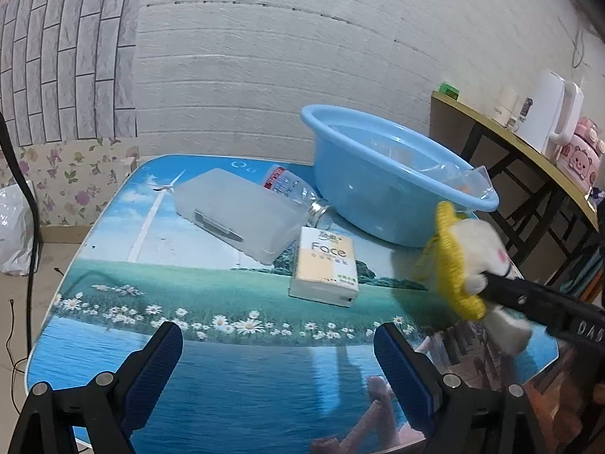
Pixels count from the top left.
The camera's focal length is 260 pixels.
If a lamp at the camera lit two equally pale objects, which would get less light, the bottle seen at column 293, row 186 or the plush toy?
the bottle
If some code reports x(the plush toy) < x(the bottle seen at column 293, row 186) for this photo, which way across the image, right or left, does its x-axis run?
left
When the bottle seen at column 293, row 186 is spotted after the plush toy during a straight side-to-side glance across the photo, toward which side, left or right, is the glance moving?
left
